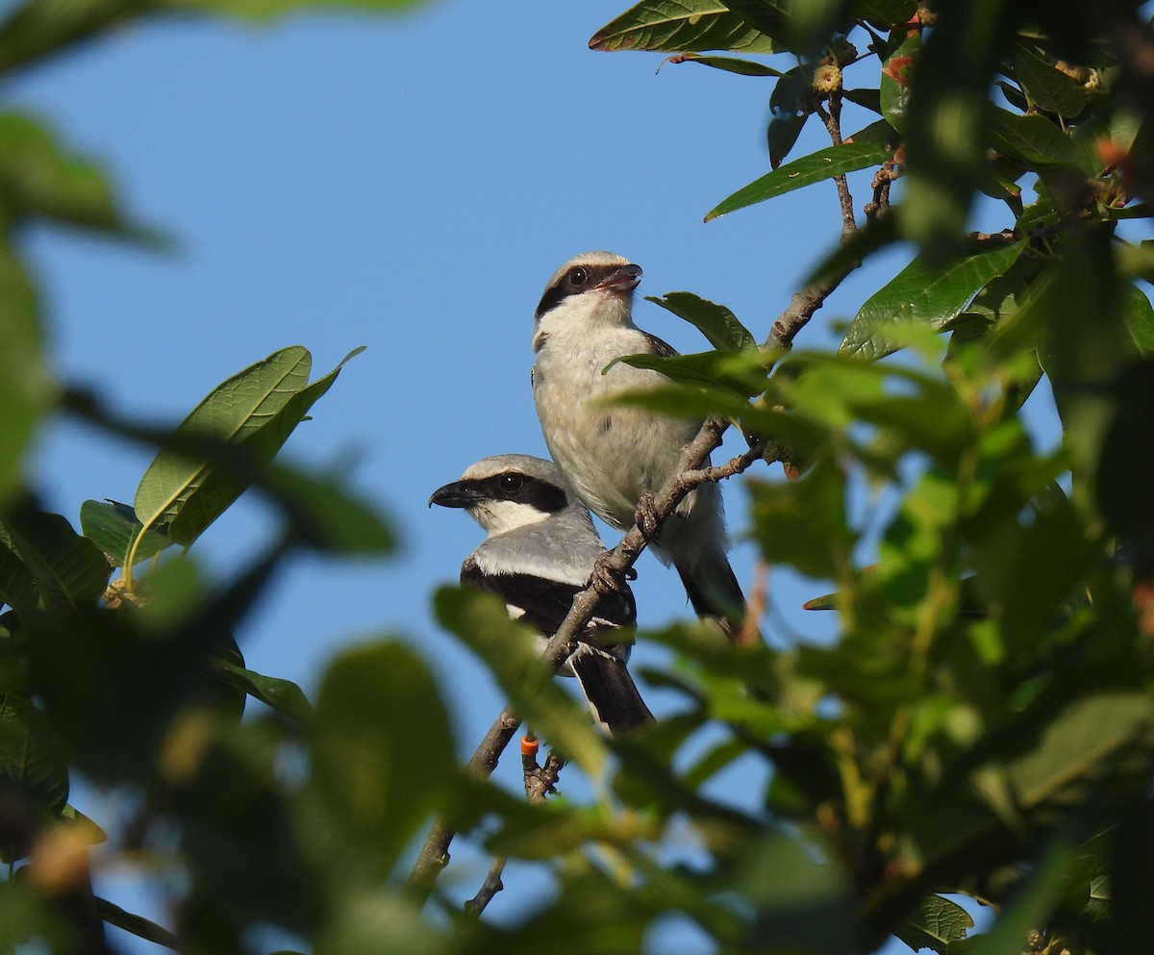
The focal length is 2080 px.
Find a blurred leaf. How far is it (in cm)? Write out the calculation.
Position in the image: (379, 754)
Edge pixels: (369, 879), (386, 641)
Size in the image = √((386 - 369)² + (879 - 641)²) = 239 px
Real size ≈ 7.1 cm
Distance from the camera = focal length × real size / size in the image = 2080 × 7.1 / 239 = 61.8 cm
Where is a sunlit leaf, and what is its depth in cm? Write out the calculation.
Position in the image: (802, 173)
Edge pixels: (705, 214), (883, 148)
Size in the image = √((883 - 705)² + (214 - 148)²) = 190 px
Real size ≈ 8.4 cm
Distance from the camera = focal length × real size / size in the image = 2080 × 8.4 / 190 = 92.0 cm
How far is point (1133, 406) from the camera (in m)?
0.641
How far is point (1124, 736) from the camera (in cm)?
63.9
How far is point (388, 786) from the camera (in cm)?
61.9
